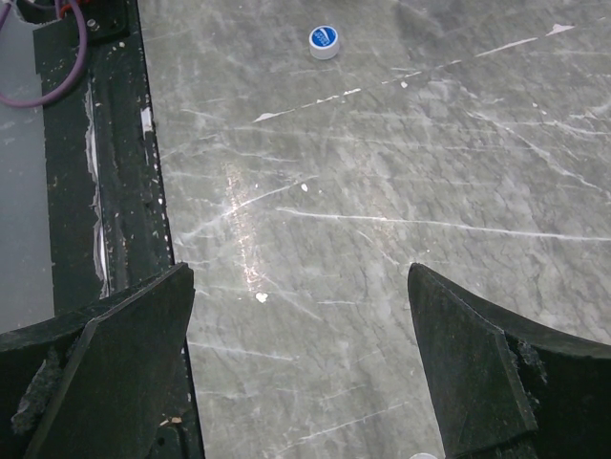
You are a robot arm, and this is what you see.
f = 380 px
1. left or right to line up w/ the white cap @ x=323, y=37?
Measured against the claw, the white cap @ x=323, y=37 lies right.
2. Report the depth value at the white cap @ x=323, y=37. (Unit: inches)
The white cap @ x=323, y=37 is at a depth of 14.8 inches.
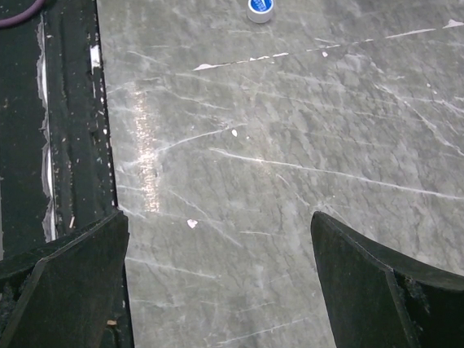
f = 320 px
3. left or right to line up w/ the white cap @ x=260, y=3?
Measured against the claw, the white cap @ x=260, y=3 lies right.
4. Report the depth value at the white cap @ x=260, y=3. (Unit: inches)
The white cap @ x=260, y=3 is at a depth of 14.5 inches.
